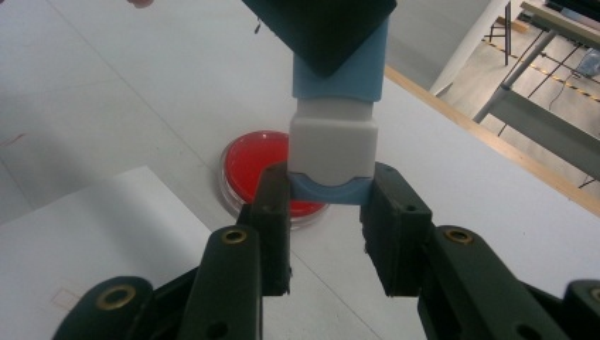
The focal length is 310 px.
Which has the larger distance to the camera, the point at 224,126 or the point at 552,67?

the point at 552,67

camera to the point at 75,296 distance pls
Use inches.

about 5.0 inches

From the point at 224,126, how far is the point at 443,268? Use inches.

about 8.2 inches

the point at 539,136 or the point at 443,268 nearer to camera

the point at 443,268

